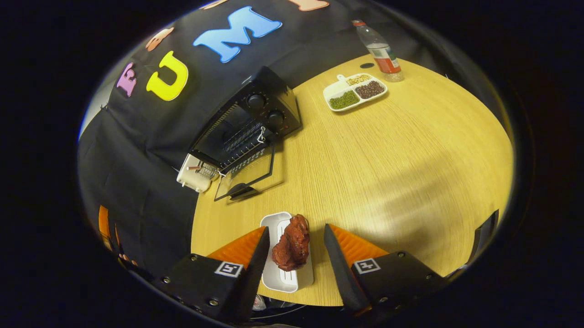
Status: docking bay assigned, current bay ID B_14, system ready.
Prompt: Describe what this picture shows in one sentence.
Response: A fisheye view over a wooden table shows two gripper fingers around a reddish-brown food-like item on a white tray, with an open black toaster oven, a divided dish of small foods and a plastic bottle further back, and colourful letters on a dark backdrop.

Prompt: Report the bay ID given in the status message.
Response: B_14

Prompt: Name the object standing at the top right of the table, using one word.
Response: Bottle

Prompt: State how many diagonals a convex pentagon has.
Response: Five diagonals

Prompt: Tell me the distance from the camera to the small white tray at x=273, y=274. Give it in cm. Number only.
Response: 17.1

